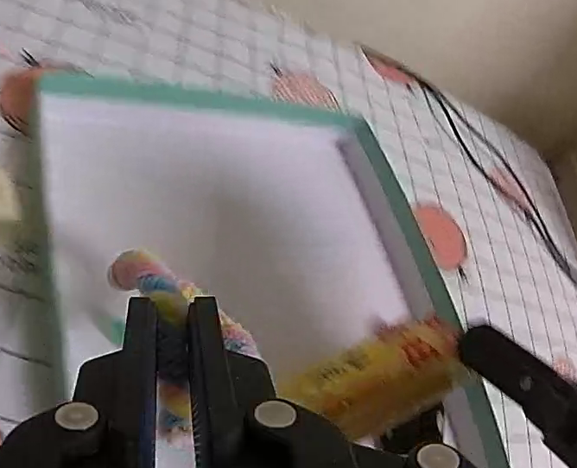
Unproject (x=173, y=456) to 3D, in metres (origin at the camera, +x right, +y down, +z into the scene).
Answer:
(-0.045, 0.096, 0.210)

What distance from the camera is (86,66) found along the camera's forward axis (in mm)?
305

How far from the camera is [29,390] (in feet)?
0.629

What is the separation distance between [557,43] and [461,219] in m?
0.323

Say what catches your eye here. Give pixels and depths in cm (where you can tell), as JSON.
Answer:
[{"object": "teal box", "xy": [199, 101], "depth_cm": 30.5}, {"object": "pastel braided hair tie", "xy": [146, 271]}, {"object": "packet", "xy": [375, 370], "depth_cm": 19.6}]

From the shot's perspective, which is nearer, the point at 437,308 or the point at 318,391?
the point at 318,391

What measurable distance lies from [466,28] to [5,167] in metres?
0.517

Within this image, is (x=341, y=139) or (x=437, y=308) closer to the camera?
(x=437, y=308)

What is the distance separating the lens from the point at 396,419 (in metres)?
0.196

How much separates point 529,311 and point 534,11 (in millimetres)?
347

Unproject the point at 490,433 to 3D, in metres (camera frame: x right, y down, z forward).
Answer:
(0.124, 0.118, 0.285)

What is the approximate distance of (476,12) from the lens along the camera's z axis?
54.2 centimetres

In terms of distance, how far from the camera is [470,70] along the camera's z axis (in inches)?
23.73

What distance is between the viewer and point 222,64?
1.238 feet

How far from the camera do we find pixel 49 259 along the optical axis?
0.200m

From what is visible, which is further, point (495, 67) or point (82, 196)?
point (495, 67)

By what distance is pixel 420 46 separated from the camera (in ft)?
1.884

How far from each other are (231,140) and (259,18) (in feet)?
0.565
